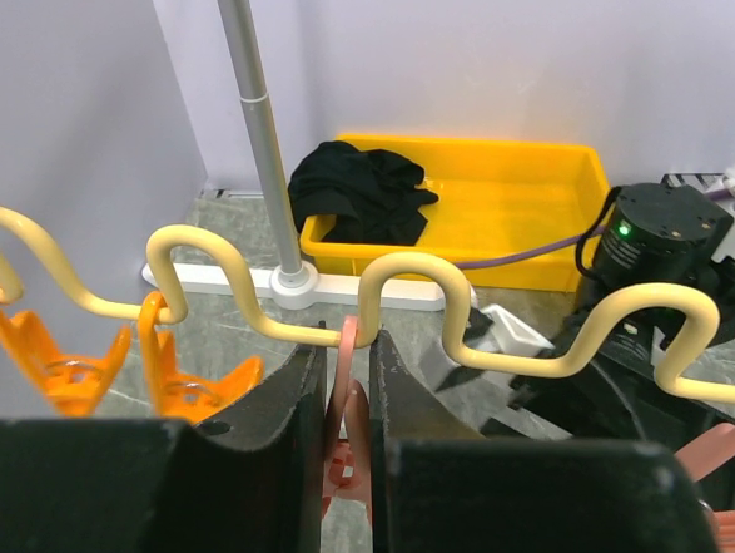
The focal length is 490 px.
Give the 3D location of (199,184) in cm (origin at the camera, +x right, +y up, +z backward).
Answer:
(-25.8, 14.0, -75.6)

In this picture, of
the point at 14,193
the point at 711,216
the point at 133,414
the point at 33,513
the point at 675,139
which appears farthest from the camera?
the point at 675,139

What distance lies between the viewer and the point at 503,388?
490 mm

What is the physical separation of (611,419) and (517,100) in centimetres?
53.0

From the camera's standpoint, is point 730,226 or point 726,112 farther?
point 726,112

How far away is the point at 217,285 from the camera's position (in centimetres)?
58.8

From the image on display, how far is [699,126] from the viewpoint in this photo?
68.1 centimetres

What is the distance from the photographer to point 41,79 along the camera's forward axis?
17.14 inches

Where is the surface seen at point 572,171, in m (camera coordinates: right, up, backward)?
(0.297, 0.152, -0.704)

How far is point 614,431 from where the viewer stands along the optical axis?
0.254m

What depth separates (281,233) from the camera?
514 mm

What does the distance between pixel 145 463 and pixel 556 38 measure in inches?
27.73

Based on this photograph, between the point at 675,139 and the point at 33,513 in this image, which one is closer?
the point at 33,513

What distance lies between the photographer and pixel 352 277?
1.901 ft

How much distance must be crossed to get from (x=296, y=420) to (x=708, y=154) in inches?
33.10

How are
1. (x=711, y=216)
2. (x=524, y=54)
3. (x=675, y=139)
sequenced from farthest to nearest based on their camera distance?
(x=675, y=139) > (x=524, y=54) > (x=711, y=216)

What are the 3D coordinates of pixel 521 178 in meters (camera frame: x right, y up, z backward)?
(0.228, 0.145, -0.722)

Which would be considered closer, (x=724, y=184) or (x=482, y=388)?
(x=724, y=184)

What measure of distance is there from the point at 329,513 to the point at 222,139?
0.556 metres

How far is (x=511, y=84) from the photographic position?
0.656 m

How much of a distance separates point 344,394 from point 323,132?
65.6 centimetres

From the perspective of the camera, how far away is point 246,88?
1.278 feet

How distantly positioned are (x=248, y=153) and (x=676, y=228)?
2.012 ft
